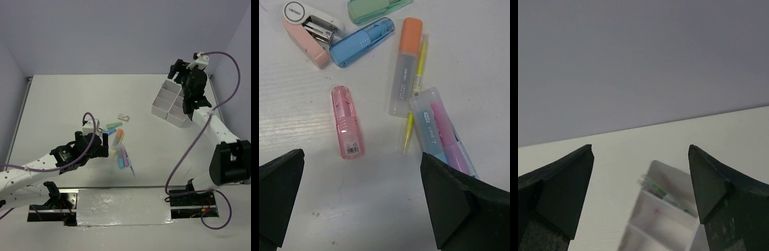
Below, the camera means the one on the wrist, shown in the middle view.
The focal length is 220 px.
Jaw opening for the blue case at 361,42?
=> 0.026 m
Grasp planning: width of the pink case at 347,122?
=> 0.025 m
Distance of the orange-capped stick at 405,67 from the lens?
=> 0.252 m
